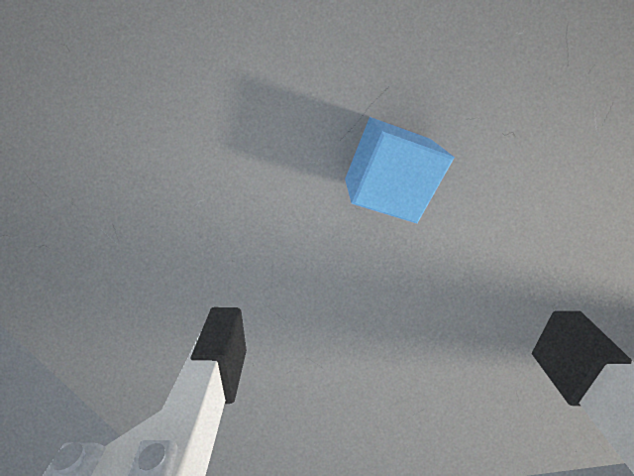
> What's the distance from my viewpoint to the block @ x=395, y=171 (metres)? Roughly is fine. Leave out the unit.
0.17
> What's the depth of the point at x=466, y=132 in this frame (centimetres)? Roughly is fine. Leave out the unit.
20
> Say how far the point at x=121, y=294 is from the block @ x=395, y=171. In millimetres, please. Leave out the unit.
240
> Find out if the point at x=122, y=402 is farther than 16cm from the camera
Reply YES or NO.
YES
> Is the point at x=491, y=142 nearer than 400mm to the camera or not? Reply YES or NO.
YES
